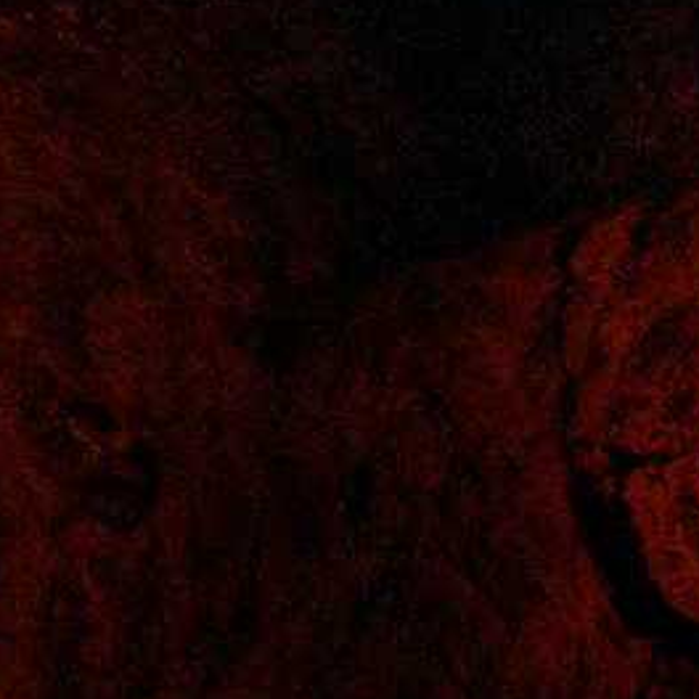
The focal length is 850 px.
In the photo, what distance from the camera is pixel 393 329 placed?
217 cm

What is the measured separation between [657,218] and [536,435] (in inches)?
22.5

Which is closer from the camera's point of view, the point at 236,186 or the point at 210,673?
the point at 210,673

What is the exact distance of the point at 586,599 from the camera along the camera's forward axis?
1.73m

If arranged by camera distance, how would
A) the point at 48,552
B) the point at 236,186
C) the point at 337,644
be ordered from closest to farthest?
the point at 48,552, the point at 337,644, the point at 236,186

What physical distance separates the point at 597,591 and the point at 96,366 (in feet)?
3.86

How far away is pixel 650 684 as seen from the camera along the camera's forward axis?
1.60 metres

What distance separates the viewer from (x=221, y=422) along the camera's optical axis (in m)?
2.15

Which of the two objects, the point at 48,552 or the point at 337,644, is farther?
the point at 337,644

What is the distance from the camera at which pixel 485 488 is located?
1.88m

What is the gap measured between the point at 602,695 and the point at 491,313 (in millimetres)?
813

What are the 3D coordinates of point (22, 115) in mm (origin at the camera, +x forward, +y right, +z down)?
(2111, -870, -622)

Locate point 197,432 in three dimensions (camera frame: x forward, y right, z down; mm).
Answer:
(2091, -386, 197)

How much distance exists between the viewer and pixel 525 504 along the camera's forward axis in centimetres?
182

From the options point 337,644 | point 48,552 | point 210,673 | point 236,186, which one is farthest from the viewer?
point 236,186

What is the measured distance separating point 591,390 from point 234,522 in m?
0.89

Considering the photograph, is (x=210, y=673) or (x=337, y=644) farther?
(x=337, y=644)

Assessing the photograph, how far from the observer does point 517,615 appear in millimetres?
1813

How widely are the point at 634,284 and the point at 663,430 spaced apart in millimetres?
352

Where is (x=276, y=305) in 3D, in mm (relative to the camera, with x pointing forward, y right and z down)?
(2373, -217, -132)

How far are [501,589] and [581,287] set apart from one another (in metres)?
0.67

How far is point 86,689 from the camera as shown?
174cm

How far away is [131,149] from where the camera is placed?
7.44 feet
